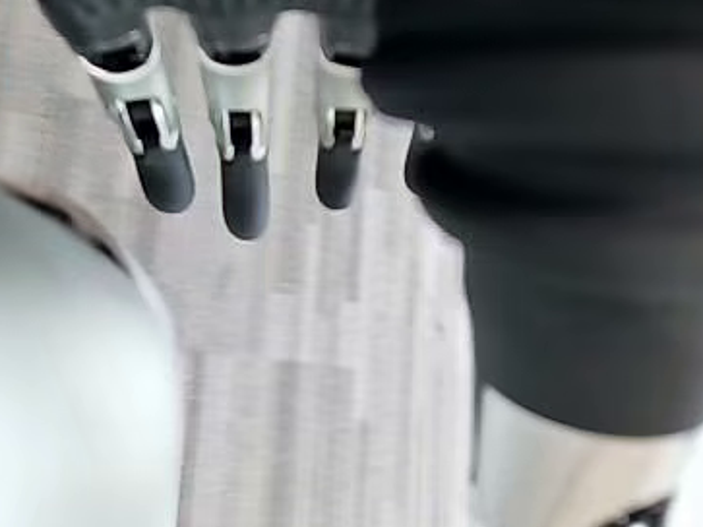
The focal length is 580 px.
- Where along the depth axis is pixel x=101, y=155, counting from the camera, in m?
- 0.605 metres
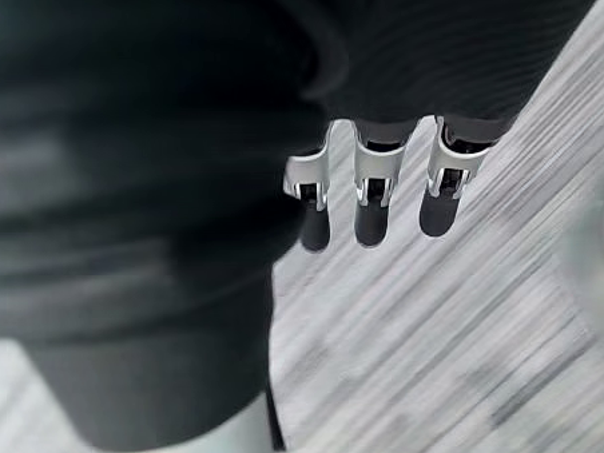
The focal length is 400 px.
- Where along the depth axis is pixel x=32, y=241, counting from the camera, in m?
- 0.051 metres
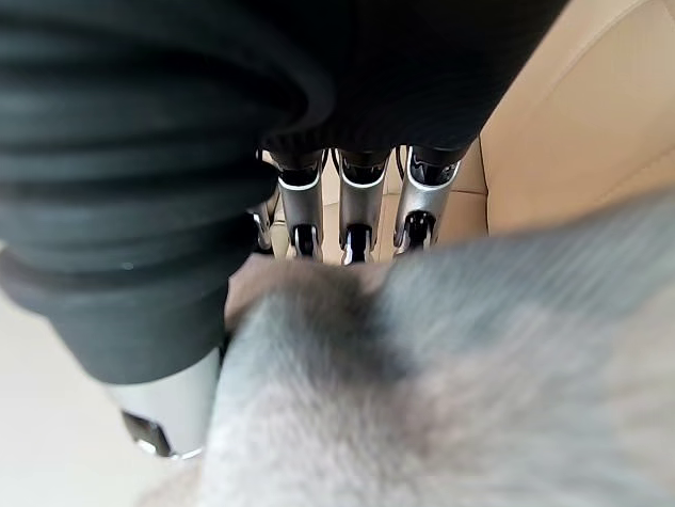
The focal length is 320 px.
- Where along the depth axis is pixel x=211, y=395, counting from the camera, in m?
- 0.073 metres
